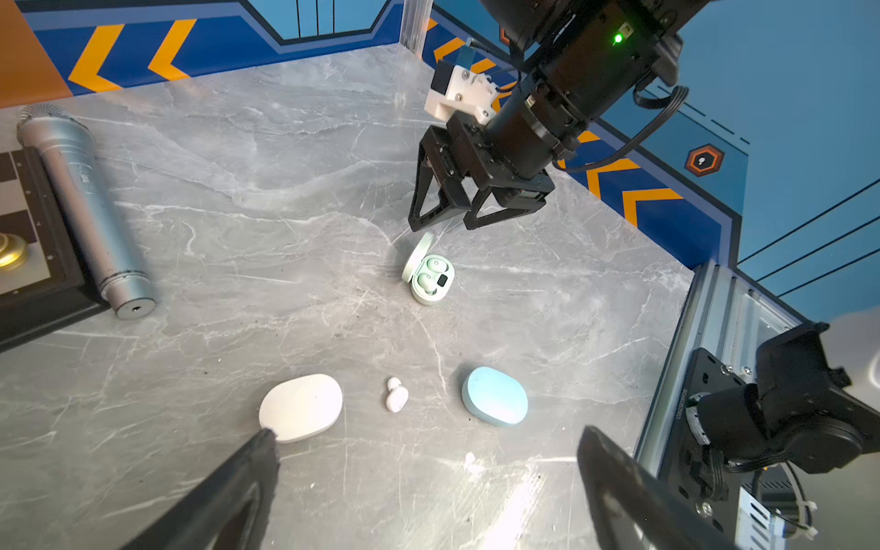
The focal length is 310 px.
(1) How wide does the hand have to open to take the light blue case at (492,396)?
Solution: The width across the light blue case at (492,396) works out to 0.061 m.
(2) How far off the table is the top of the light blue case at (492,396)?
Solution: The top of the light blue case at (492,396) is 0.025 m above the table.
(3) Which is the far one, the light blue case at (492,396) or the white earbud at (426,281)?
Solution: As for the light blue case at (492,396) and the white earbud at (426,281), the farther away is the white earbud.
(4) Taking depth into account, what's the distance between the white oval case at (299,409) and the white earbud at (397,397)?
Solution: Straight-line distance, the white oval case at (299,409) to the white earbud at (397,397): 0.078 m.
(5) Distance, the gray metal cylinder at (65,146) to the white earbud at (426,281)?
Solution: distance from the gray metal cylinder at (65,146) to the white earbud at (426,281) is roughly 0.355 m
